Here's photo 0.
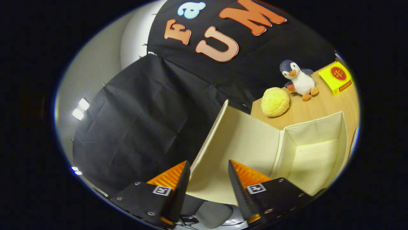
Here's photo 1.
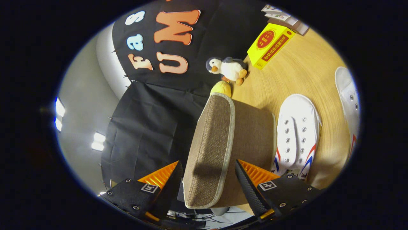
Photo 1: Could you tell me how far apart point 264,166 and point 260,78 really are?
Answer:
34.0 centimetres
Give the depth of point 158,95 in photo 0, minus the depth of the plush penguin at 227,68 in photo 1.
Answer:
41.5 centimetres
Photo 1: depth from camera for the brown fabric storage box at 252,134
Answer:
17.9 centimetres
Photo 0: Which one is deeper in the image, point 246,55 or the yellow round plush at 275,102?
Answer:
Point 246,55
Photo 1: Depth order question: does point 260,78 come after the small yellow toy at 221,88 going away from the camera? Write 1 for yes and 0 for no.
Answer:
0
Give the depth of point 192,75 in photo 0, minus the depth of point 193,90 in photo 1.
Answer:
-20.2 centimetres
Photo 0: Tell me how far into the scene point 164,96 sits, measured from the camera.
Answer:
87.8 centimetres
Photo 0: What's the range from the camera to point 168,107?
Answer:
87.3 centimetres
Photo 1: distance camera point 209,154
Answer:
13.9 centimetres
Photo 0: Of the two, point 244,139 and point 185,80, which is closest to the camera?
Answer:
Point 244,139
